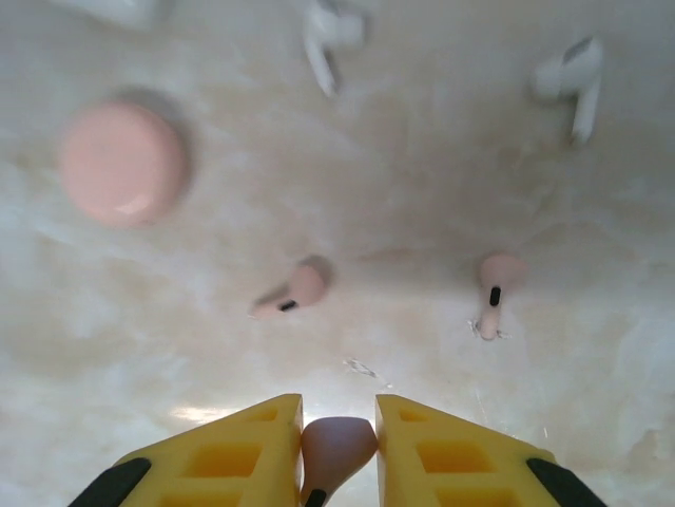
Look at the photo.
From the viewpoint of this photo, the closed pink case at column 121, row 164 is 155 mm away.
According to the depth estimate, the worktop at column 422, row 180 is 162 mm from the camera.
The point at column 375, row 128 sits 162 mm from the camera.
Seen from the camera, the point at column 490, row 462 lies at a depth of 64 mm.
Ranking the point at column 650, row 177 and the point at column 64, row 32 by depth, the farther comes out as the point at column 64, row 32.
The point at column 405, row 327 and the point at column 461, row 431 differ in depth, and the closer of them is the point at column 461, row 431.
